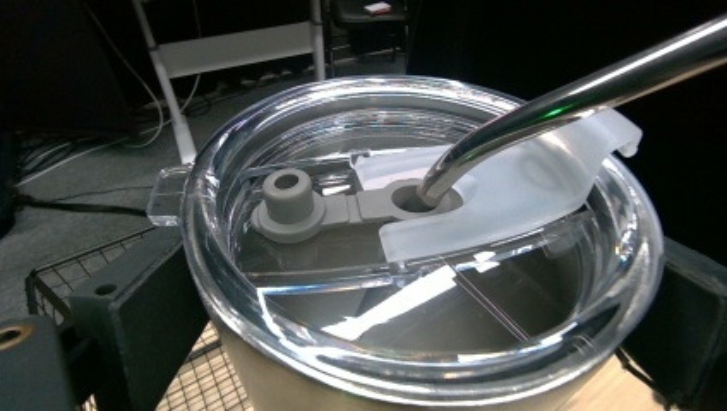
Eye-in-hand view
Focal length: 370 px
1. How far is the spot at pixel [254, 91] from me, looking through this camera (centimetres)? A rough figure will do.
Depth: 215 cm.
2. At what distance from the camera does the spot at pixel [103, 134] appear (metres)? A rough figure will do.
That's 1.59 m.
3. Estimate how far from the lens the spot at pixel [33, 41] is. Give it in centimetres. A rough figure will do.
Approximately 135 cm.
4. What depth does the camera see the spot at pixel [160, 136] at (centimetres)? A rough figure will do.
I'd estimate 178 cm.
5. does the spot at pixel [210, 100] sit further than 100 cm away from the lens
Yep
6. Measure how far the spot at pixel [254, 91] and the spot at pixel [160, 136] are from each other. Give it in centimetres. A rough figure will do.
~60 cm
